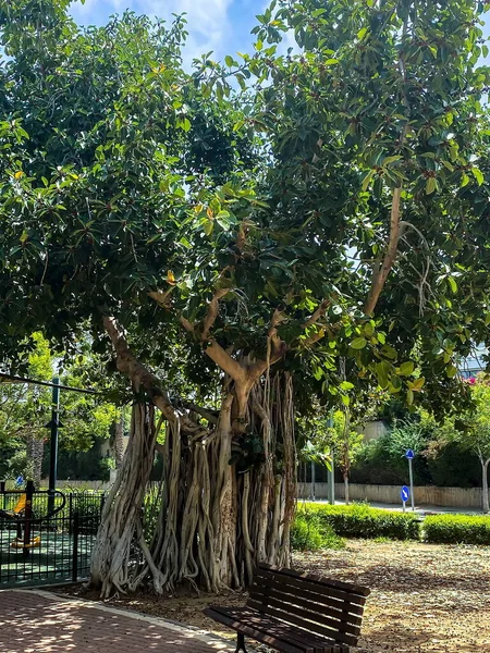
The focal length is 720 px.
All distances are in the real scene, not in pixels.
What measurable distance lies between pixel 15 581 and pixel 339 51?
7.80 meters

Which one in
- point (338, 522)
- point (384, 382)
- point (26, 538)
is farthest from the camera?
point (338, 522)

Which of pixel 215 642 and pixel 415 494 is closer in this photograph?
pixel 215 642

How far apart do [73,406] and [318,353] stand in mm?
15218

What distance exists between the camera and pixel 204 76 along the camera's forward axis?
300 inches

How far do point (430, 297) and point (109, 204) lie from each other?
3334 millimetres

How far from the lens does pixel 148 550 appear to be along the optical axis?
869cm

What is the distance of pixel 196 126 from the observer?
32.4 ft

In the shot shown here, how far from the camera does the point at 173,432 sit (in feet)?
29.8

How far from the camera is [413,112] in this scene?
6.39m

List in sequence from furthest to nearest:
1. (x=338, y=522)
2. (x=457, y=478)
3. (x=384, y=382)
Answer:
(x=457, y=478)
(x=338, y=522)
(x=384, y=382)

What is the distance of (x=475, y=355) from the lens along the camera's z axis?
27.5 feet

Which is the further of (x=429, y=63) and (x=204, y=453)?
(x=204, y=453)

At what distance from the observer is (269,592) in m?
6.11

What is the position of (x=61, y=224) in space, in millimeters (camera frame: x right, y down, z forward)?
(-1722, -955, 6754)

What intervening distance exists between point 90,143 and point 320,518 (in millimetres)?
10366

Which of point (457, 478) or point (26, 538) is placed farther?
point (457, 478)

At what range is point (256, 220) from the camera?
23.4 ft

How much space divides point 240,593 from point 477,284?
443cm

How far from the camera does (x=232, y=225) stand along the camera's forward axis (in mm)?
6426

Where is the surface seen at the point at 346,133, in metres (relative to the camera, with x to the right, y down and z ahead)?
(0.93, -1.77, 6.60)

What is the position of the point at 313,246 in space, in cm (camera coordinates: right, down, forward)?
(66, -77, 694)

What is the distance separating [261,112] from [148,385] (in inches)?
146
